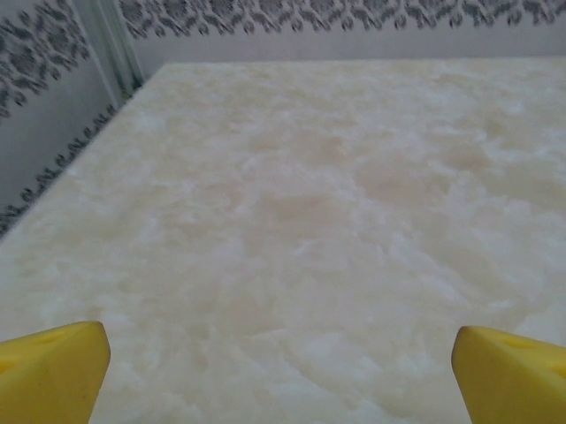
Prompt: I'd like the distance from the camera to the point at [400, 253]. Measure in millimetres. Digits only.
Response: 222

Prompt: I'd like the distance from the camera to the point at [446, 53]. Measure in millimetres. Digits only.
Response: 410

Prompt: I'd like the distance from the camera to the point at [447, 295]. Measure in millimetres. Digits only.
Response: 199

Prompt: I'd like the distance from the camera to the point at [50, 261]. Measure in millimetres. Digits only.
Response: 244

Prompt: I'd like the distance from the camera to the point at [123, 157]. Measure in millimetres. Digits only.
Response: 327

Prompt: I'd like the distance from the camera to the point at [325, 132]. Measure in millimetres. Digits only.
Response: 325

